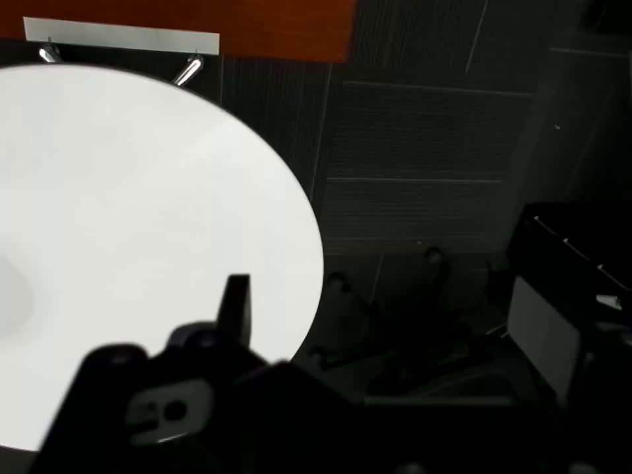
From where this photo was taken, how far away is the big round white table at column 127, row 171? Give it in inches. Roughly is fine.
roughly 21 inches
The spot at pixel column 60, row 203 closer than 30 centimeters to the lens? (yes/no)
no
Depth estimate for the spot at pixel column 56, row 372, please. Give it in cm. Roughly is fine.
roughly 67 centimeters
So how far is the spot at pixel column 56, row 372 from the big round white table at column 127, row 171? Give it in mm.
roughly 332 millimeters
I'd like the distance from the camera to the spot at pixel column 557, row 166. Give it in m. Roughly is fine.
roughly 1.95 meters
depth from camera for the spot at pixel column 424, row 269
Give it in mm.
roughly 2037 millimeters
